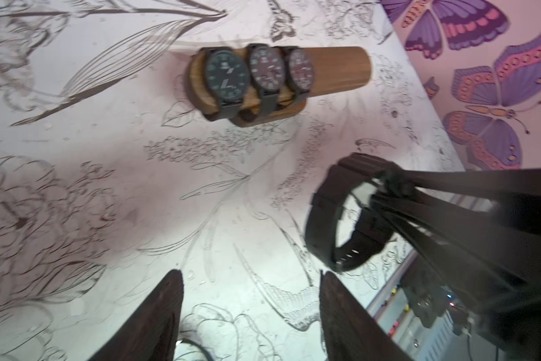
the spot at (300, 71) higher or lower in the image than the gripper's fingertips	higher
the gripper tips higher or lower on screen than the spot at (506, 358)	higher
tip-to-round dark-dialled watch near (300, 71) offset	right 48 millimeters, up 57 millimeters and forward 177 millimeters
